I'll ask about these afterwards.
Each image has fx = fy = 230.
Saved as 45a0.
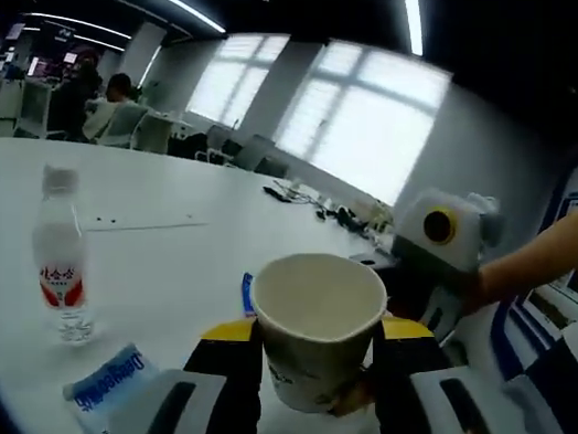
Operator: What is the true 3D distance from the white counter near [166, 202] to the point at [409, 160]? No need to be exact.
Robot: The distance is about 8 feet.
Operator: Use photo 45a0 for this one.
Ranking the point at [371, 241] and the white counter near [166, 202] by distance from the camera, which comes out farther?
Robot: My answer is the point at [371, 241].
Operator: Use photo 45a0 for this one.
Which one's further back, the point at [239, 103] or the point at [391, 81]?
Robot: The point at [239, 103] is further.
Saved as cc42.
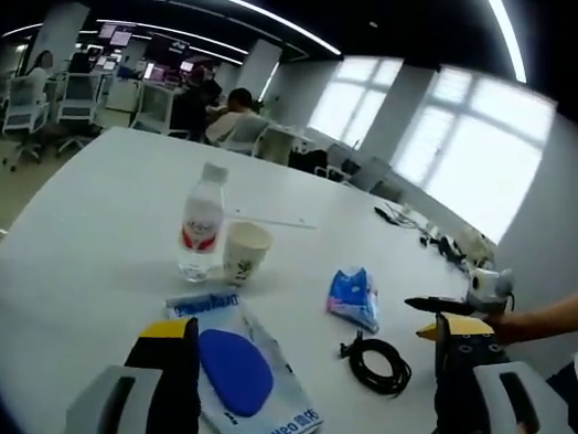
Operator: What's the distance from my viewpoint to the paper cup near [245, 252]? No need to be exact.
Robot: 1 foot from the camera.
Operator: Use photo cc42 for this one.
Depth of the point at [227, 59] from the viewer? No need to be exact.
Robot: Roughly 17 feet.
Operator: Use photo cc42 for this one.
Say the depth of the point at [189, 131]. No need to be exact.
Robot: Depth: 6 feet.
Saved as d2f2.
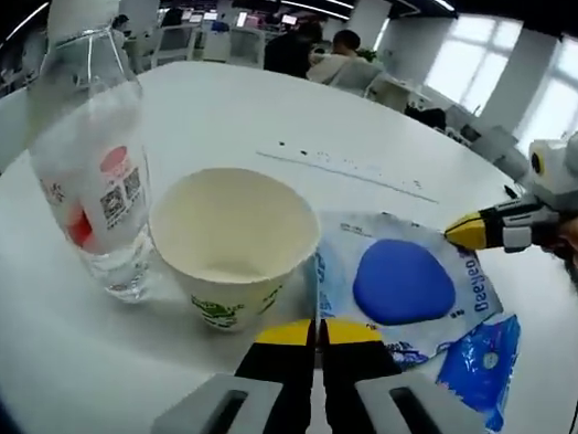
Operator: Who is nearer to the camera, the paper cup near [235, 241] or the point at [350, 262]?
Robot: Going with the paper cup near [235, 241].
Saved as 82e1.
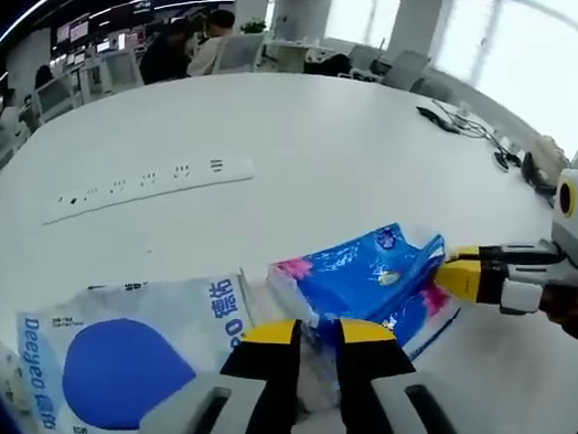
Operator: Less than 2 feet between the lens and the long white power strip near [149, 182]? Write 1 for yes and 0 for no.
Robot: 1
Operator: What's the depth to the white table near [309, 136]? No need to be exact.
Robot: Approximately 1 foot.
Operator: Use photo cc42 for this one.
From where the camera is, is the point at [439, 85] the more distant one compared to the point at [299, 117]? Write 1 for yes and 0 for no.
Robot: 0
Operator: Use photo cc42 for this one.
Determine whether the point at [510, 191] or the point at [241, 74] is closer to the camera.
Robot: The point at [510, 191] is in front.
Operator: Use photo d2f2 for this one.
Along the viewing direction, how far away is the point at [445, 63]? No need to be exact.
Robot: The point at [445, 63] sits about 9 feet away.
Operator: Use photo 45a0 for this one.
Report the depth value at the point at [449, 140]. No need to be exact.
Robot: 6 feet from the camera.
